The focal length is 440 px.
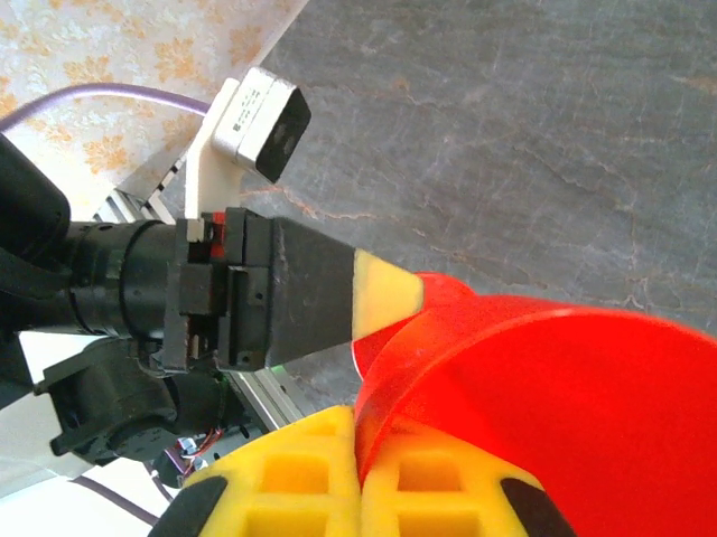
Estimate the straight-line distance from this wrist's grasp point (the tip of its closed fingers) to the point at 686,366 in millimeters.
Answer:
71

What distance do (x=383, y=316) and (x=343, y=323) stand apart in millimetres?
18

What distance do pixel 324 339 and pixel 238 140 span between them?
3.67 inches

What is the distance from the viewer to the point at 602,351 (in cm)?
10.8

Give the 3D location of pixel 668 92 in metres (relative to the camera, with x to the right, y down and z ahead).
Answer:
(0.223, -0.126, 0.317)

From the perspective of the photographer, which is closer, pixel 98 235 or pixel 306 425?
pixel 306 425

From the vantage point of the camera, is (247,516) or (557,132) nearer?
(247,516)

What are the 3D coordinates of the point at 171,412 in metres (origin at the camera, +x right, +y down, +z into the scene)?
(-0.146, 0.113, 0.333)

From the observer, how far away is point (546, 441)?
0.125m

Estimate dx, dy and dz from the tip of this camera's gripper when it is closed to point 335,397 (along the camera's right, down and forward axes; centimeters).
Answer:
(-2.4, 8.1, 28.8)

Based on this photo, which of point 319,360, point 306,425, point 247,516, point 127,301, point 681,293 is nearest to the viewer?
point 247,516

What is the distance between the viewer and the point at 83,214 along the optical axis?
22.22 inches

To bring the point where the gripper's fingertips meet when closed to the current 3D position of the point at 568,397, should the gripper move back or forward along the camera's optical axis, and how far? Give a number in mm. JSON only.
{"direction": "forward", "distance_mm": 26}

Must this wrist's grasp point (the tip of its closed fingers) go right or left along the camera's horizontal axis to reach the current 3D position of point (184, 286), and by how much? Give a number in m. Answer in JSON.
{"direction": "left", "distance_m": 0.067}

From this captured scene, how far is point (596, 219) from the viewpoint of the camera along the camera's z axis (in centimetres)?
32.1

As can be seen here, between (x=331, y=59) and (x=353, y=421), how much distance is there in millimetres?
447

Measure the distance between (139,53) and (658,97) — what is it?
0.507 metres

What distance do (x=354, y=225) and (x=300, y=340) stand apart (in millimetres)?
247

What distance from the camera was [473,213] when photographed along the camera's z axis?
14.22 inches

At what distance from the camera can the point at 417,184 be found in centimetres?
38.7

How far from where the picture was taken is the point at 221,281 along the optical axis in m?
0.170

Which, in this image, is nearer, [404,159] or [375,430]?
[375,430]

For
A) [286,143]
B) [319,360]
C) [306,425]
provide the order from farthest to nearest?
[319,360] → [286,143] → [306,425]

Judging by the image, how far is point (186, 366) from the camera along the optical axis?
0.534 feet

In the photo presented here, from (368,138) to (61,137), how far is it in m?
0.351

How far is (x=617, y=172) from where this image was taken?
321 mm

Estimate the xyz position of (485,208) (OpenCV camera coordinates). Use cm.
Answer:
(10.0, -4.6, 35.8)
